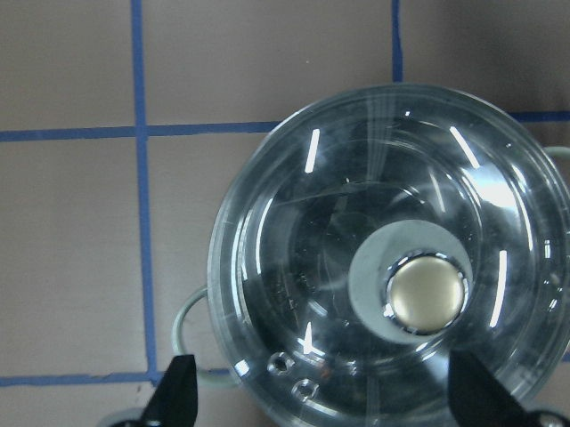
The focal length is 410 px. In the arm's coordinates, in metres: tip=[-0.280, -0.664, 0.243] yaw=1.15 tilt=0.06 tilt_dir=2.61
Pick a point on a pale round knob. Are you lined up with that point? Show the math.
Pale round knob: at (426, 289)
Going straight down, the gripper lands at: (301, 274)
Gap right in the picture ≈ 0.056 m
Gap up in the picture ≈ 0.019 m, after correcting for the viewing angle (in raw pixels, the point is below the landing spot)
Picture right, in the arm's axes = (cos(yaw), sin(yaw)) = (cos(1.15), sin(1.15)) = (0.408, 0.913)
Picture up, in the arm's axes = (-sin(yaw), cos(yaw)) = (-0.913, 0.408)
Move = gap right × picture right + gap up × picture up = 0.056 × (0.408, 0.913) + 0.019 × (-0.913, 0.408) = (0.006, 0.059) m
Target = tip + move = (-0.280, -0.664) + (0.006, 0.059) = (-0.274, -0.605) m
Distance to move = √(0.006² + 0.059²) = 0.059 m
Lined up (within 0.02 m)? 0.059 ≥ 0.02, so no
